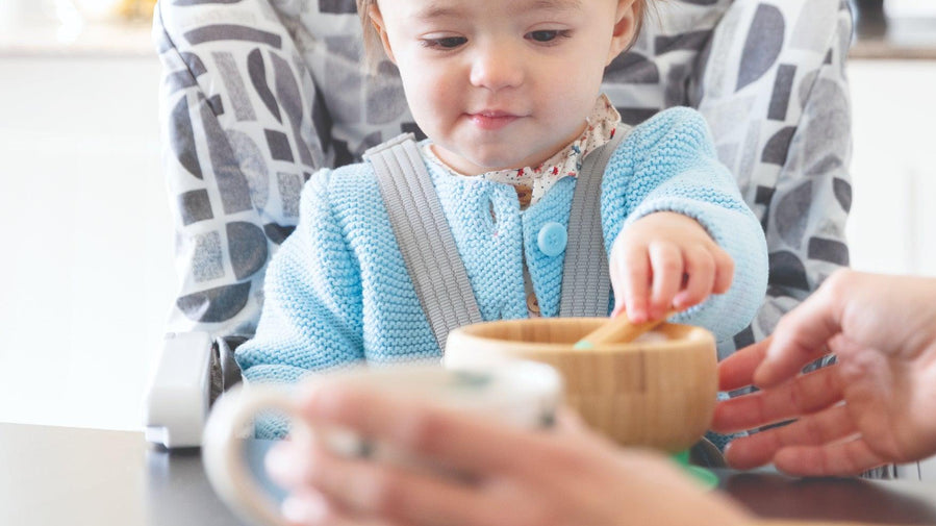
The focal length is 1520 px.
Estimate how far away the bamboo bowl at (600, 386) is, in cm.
73.4
